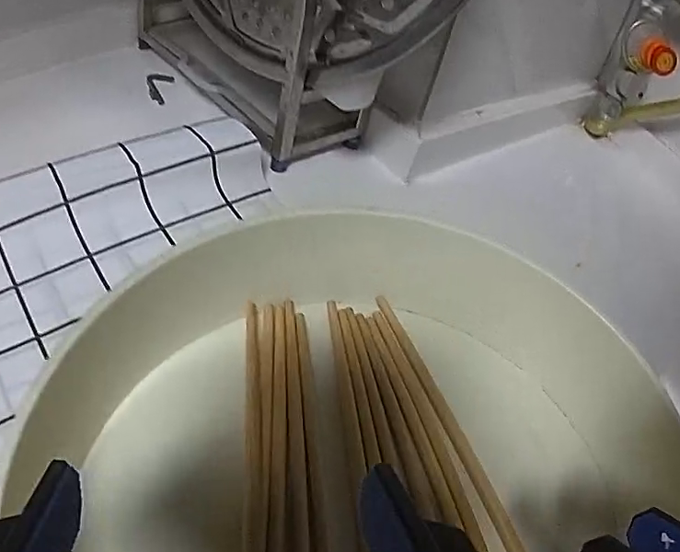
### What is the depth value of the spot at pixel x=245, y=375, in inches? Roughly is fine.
10 inches

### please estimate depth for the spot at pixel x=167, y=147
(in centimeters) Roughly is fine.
33 centimeters

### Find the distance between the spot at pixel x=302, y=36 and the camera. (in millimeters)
316 millimeters

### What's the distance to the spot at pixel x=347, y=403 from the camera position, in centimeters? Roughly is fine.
25 centimeters

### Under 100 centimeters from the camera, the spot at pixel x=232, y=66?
yes

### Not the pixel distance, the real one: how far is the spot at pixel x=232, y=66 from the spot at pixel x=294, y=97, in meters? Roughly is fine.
0.10 meters

